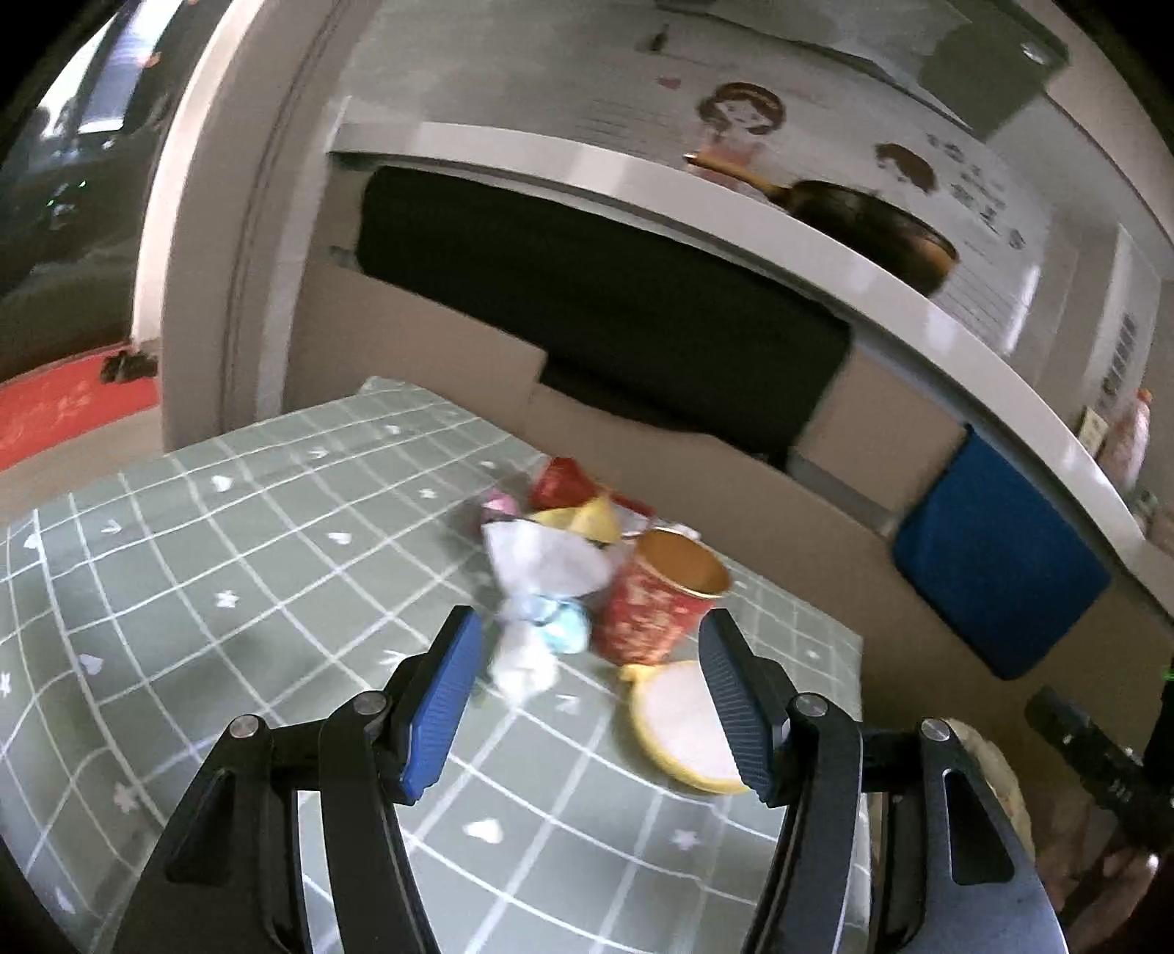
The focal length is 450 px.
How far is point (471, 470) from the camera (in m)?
0.420
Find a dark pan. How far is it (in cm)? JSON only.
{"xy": [874, 228], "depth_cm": 45.3}
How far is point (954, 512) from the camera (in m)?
0.369
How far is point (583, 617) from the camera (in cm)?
27.6
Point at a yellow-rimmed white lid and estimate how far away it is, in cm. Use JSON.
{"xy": [679, 723], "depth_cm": 23.9}
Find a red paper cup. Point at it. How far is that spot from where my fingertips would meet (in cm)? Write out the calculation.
Where the fingertips would meet: pixel (587, 612), depth: about 13.1 cm
Red paper cup: pixel (654, 602), depth: about 25.5 cm
Ahead = object depth - fingertip depth = 25.5 - 13.1 = 12.4 cm
Right of the fingertips: about 3.8 cm
Down from the fingertips: about 2.8 cm
Distance = sqrt(ahead^2 + right^2 + down^2) = sqrt(12.4^2 + 3.8^2 + 2.8^2) = 13.3 cm
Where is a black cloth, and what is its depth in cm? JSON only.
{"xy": [588, 301], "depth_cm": 44.6}
